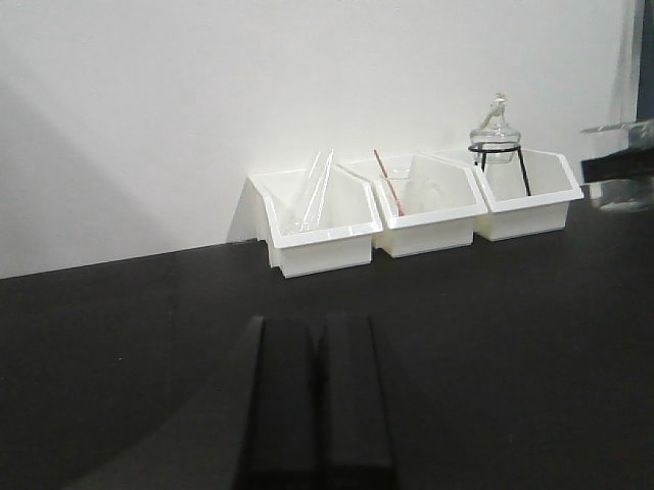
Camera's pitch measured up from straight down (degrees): 71
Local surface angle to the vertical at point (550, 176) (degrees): 9
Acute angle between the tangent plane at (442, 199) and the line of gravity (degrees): 14
